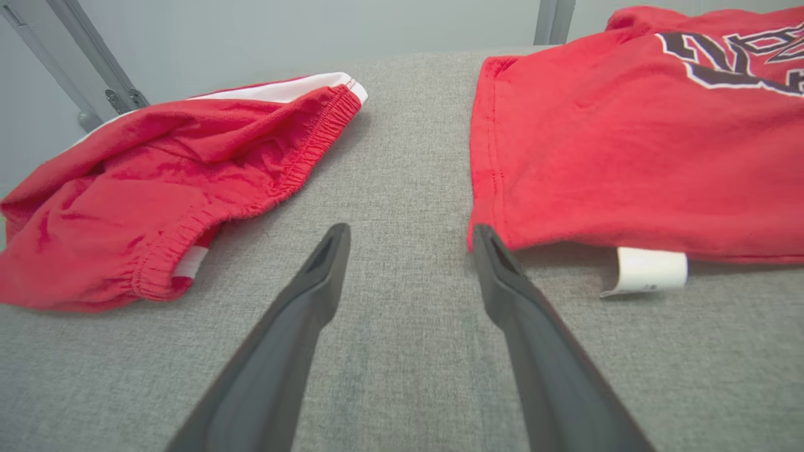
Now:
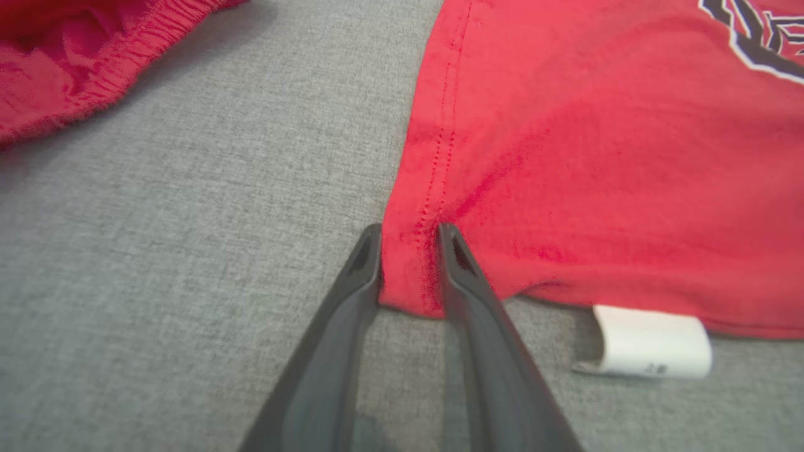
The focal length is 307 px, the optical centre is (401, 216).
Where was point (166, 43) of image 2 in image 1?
[322, 150]
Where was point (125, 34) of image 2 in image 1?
[297, 149]
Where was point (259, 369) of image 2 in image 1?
[414, 311]
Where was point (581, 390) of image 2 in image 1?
[605, 308]
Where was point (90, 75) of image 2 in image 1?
[282, 175]
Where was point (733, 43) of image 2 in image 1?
[691, 74]
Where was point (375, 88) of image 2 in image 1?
[443, 154]
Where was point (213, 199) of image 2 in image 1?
[368, 231]
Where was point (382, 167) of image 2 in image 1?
[458, 200]
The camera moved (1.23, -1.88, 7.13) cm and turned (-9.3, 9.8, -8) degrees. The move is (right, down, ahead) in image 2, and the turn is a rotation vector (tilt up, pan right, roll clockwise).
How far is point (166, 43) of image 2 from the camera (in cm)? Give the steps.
Match in image 1: (322, 150)
Lens distortion: too large to triangulate
Estimated depth ≈ 11.1 cm
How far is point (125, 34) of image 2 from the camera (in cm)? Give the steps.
Match in image 1: (297, 149)
Lens distortion: too large to triangulate
Estimated depth ≈ 11.3 cm
